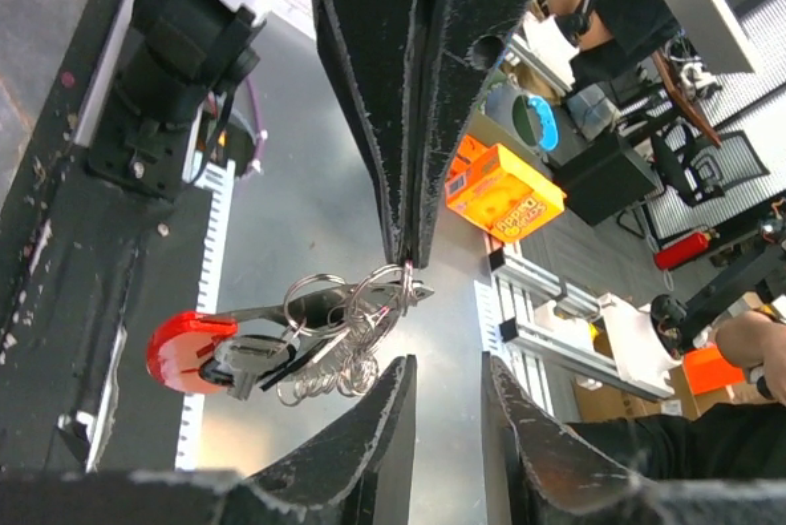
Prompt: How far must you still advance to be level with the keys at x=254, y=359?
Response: About 2.5 cm, forward only.

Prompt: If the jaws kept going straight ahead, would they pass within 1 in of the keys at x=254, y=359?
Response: No

